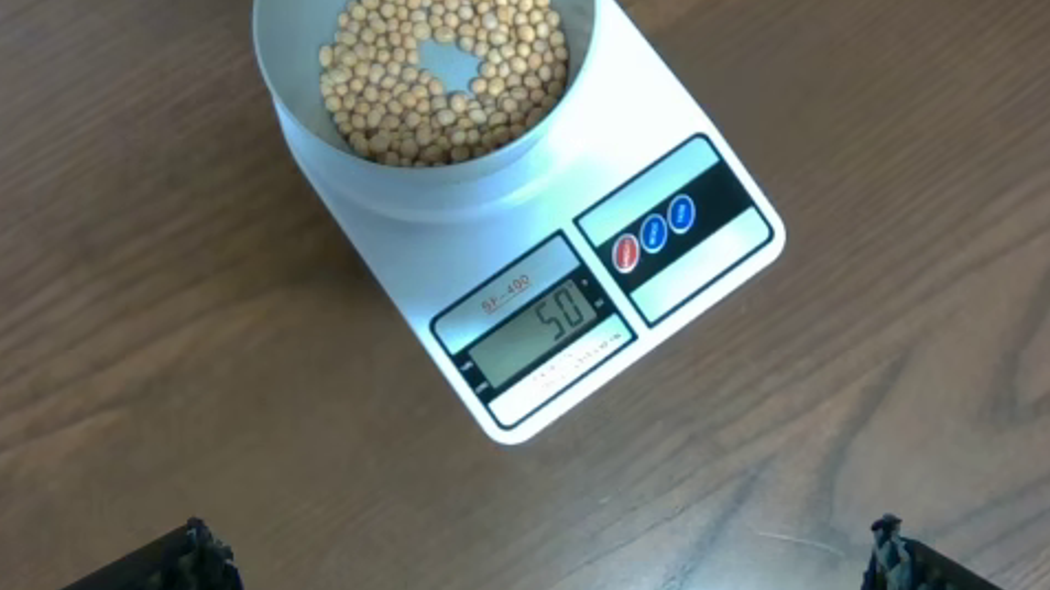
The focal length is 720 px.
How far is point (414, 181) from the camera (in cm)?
24.4
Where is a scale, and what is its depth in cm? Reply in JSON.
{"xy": [692, 289], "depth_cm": 29.9}
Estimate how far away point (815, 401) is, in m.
0.305
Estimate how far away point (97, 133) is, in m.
0.327
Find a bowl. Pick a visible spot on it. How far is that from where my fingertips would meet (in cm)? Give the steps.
Where the fingertips would meet: pixel (547, 577), depth ≈ 9.5 cm
Bowl: pixel (421, 144), depth ≈ 26.7 cm
Forward = object depth − fingertip depth = 26.7 − 9.5 = 17.2 cm
Right of the fingertips ≈ -4.9 cm
Down from the fingertips ≈ -10.1 cm
Distance = √(forward² + right² + down²) = √(17.2² + (-4.9)² + (-10.1)²) = 20.5 cm
